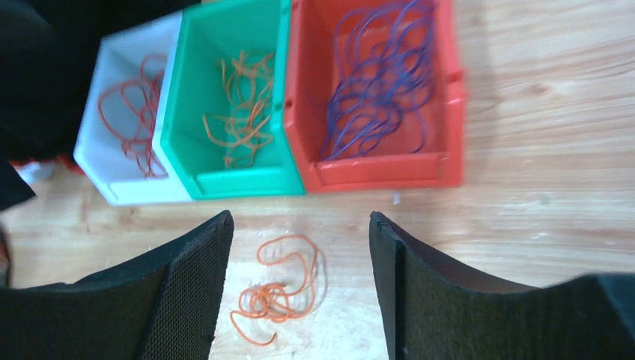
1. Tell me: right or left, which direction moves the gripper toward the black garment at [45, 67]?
left
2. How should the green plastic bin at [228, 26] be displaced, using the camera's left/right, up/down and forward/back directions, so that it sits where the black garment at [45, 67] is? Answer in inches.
left 8.1in, down 1.2in and forward 1.1in
